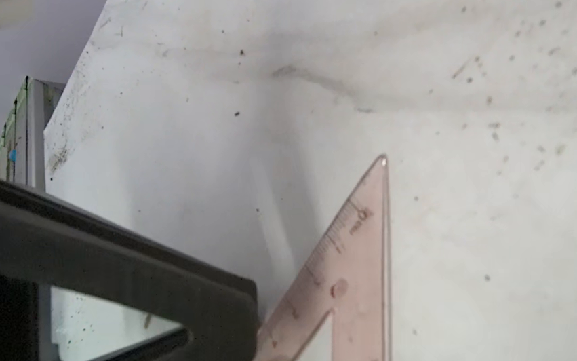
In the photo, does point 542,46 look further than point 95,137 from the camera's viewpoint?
No

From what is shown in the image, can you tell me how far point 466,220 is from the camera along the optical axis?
0.091 m

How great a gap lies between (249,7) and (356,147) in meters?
0.088

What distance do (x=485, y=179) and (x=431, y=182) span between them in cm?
1.2

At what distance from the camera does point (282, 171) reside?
5.47 inches

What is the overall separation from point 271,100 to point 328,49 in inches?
1.00

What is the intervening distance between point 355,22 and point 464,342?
0.087 m

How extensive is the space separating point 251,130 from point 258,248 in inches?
1.56

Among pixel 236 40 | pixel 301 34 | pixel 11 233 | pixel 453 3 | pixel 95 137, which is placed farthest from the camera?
pixel 95 137

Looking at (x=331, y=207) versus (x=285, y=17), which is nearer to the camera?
(x=331, y=207)

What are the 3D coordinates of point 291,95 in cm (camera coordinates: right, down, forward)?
(0.1, -2.4, 14.7)

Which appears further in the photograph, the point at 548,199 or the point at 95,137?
the point at 95,137

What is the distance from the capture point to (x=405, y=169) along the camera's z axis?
0.346ft

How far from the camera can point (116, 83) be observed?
0.274 meters

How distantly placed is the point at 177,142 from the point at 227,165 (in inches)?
1.66

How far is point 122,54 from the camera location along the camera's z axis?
0.280 metres

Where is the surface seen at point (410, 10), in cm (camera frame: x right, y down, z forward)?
(3.1, -4.0, 11.9)

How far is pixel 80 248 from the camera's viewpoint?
3.23 inches

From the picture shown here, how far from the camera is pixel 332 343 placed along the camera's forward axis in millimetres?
108

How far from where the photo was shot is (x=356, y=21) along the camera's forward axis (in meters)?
0.133

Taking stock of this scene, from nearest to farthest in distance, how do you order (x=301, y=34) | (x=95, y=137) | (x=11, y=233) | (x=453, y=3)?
(x=11, y=233), (x=453, y=3), (x=301, y=34), (x=95, y=137)

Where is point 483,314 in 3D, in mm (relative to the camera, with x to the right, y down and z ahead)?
(37, 24, 83)

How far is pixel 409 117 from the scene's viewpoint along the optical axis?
10.9 centimetres
